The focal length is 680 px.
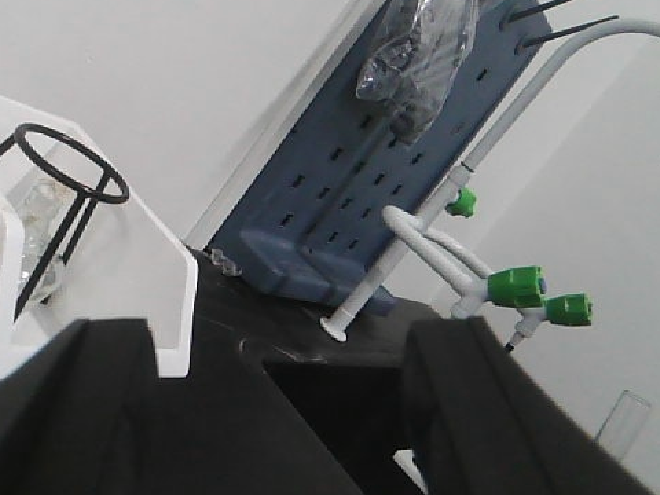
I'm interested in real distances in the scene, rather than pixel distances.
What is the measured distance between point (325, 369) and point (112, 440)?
76.2 centimetres

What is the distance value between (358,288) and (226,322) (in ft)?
0.744

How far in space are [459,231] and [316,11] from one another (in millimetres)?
701

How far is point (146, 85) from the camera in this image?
662 millimetres

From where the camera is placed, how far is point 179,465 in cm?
48.1

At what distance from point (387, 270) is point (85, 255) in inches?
19.30

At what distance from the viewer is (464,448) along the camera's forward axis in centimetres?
8.7

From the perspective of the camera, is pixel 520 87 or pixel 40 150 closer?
pixel 40 150

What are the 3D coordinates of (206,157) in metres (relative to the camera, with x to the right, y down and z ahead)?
(-0.147, -0.106, 0.790)

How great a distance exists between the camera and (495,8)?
924 mm

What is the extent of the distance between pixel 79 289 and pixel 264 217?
0.414 metres

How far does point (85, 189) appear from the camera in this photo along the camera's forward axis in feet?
1.283

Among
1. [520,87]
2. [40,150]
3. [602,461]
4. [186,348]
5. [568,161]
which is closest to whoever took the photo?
[602,461]

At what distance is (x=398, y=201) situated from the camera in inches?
42.08

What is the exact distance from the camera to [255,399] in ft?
2.104

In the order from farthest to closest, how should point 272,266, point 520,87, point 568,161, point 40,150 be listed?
point 568,161 → point 520,87 → point 272,266 → point 40,150

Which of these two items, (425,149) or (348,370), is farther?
(425,149)

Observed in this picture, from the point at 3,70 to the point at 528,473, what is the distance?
22.82 inches

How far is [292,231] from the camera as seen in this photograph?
0.929 metres

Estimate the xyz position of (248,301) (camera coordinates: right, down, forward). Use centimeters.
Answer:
(-10.0, 6.6, 82.4)

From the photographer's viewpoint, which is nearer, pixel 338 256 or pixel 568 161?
pixel 338 256

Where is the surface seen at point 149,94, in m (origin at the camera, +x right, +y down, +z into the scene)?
(-0.185, -0.156, 0.672)

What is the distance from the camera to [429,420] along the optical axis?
0.325 feet
